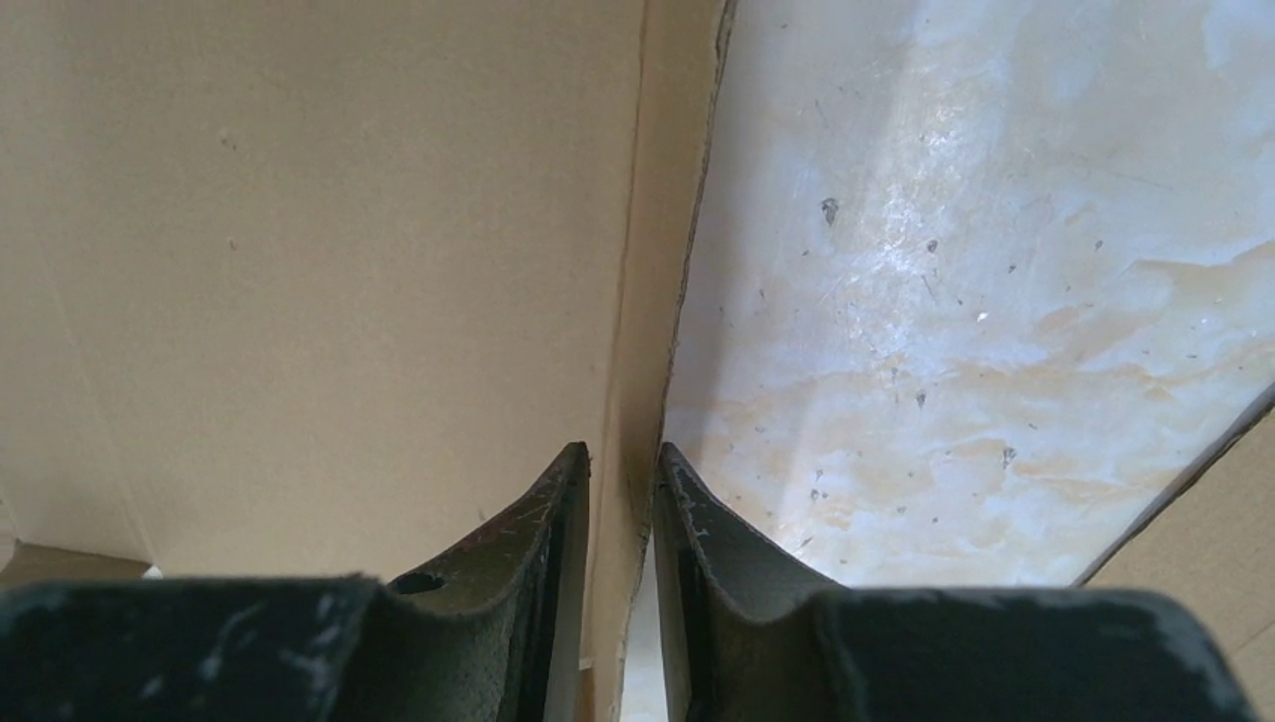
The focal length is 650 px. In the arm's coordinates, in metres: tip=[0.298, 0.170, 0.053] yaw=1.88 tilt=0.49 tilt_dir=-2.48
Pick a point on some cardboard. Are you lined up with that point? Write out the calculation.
Cardboard: at (1197, 557)
Where the gripper would land: (646, 386)
Gap right in the picture ~ 0.153 m
Gap up in the picture ~ -0.038 m
Picture right, in the arm's axes = (cos(yaw), sin(yaw)) = (cos(1.88), sin(1.88)) = (-0.304, 0.953)
Picture up, in the arm's axes = (-sin(yaw), cos(yaw)) = (-0.953, -0.304)
Move = gap right * picture right + gap up * picture up = 0.153 * (-0.304, 0.953) + (-0.038) * (-0.953, -0.304) = (-0.010, 0.157) m
New position = tip + move = (0.298, 0.170) + (-0.010, 0.157) = (0.288, 0.327) m
Length of the move = sqrt((-0.010)**2 + 0.157**2) = 0.157 m
Lined up (within 0.02 m)? 0.157 >= 0.02, so no
